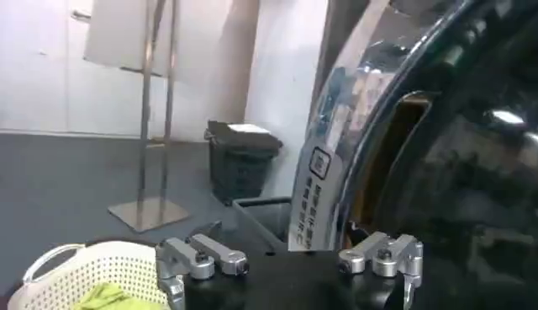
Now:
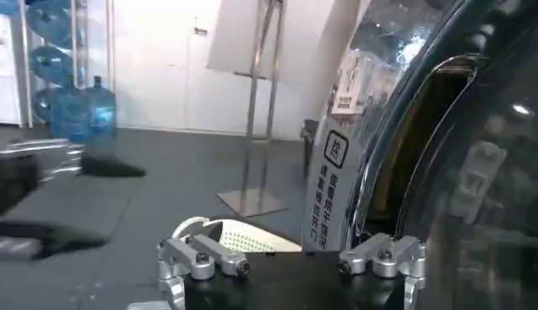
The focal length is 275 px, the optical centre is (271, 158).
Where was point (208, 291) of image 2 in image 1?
on the gripper
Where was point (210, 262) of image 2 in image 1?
on the gripper
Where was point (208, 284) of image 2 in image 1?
on the gripper
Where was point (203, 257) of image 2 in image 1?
on the gripper
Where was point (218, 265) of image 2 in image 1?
on the gripper
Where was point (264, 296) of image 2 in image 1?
on the gripper
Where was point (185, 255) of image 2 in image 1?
on the gripper
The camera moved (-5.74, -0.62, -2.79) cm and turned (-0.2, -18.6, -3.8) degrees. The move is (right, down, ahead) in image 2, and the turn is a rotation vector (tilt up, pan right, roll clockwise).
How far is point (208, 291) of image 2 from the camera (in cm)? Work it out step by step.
In image 1: it moves with the camera, so can't triangulate
Estimated depth ~ 11.8 cm
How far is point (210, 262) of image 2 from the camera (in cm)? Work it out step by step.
In image 1: it moves with the camera, so can't triangulate
Estimated depth ~ 12.7 cm
